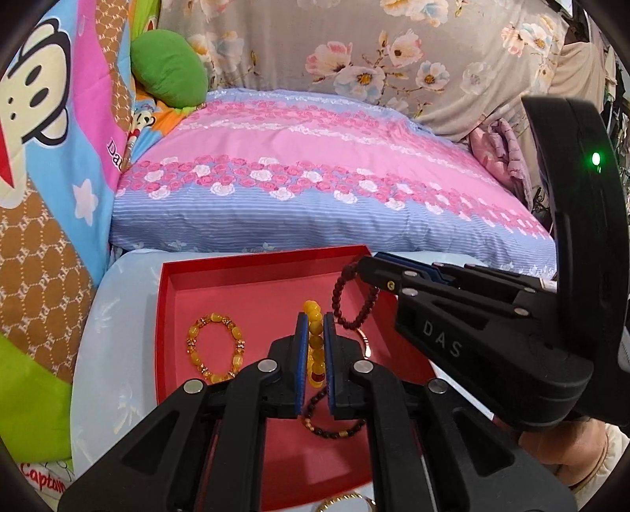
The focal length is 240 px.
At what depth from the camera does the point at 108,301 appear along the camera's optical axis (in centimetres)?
21.5

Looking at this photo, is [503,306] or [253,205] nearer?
[503,306]

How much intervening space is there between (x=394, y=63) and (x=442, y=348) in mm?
1122

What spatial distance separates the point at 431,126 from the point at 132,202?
1.214 metres

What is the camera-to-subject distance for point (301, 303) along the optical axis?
27.6 centimetres

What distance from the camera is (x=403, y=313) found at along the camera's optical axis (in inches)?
3.57

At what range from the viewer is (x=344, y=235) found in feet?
1.226

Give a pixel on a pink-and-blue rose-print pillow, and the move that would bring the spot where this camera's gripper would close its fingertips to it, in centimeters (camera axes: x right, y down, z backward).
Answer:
[315, 177], offset (0.1, -17.3, -28.3)

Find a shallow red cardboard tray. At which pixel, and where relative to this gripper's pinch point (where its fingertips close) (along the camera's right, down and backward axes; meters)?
[167,315], offset (-0.150, 0.026, -0.079)

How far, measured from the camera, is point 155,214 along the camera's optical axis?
295 mm

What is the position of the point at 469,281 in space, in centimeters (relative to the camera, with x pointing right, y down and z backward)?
(9.7, 1.6, -13.0)

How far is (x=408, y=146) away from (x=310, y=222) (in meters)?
0.569

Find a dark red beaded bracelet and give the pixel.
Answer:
[347,303]

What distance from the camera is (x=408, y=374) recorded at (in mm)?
222

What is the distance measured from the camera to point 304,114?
693mm

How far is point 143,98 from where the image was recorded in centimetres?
43.6

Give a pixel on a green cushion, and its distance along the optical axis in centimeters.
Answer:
(169, 73), 44.2 centimeters

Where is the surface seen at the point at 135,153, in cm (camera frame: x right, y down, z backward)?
(-35.8, -20.5, -35.3)

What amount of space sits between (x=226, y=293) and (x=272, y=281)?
58 mm

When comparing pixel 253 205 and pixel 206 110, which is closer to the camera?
pixel 253 205

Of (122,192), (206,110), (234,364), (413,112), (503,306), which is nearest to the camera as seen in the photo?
(503,306)

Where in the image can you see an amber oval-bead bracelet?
(215, 349)

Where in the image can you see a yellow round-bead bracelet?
(315,315)
